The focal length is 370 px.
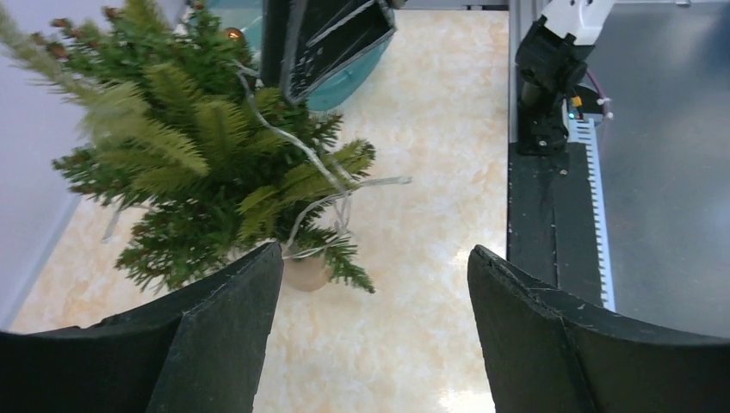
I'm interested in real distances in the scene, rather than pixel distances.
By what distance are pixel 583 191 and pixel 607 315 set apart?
52.1 cm

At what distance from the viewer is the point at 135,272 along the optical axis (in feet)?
0.865

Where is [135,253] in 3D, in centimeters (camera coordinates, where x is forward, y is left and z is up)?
(26.0, 16.6, -3.3)

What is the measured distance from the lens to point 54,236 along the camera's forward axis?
615mm

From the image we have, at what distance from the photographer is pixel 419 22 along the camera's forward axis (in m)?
0.736

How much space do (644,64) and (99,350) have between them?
0.804 metres

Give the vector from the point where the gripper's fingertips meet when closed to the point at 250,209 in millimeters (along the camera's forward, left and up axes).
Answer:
(93, 79, 17)

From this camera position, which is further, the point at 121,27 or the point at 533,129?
the point at 533,129

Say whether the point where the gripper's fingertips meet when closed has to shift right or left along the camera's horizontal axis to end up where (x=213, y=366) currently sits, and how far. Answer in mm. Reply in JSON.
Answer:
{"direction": "left", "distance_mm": 38}

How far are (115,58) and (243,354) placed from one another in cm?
17.8

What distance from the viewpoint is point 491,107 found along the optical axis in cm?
62.4

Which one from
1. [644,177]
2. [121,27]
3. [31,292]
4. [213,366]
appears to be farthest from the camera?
[31,292]

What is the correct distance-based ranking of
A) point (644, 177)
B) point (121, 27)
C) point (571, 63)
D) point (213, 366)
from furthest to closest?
point (644, 177) > point (571, 63) > point (121, 27) > point (213, 366)

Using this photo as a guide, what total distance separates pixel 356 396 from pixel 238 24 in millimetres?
754

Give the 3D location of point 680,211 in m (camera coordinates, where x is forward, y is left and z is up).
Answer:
(0.507, -0.427, -0.006)

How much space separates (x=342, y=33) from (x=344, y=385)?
16.02 inches

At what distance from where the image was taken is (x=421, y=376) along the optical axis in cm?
45.8

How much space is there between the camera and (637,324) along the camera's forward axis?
0.073m

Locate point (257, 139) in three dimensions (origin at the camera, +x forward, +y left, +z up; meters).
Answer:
(0.225, 0.069, 0.040)

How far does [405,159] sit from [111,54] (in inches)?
17.69

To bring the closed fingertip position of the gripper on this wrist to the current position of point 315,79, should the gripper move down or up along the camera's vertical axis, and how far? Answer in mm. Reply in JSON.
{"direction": "up", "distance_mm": 99}

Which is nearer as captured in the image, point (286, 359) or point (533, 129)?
point (286, 359)

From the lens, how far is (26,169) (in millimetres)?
583

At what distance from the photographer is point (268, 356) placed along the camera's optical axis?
0.489m

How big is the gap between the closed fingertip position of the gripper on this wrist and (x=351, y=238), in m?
0.402

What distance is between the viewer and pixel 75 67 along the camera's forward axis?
6.76 inches
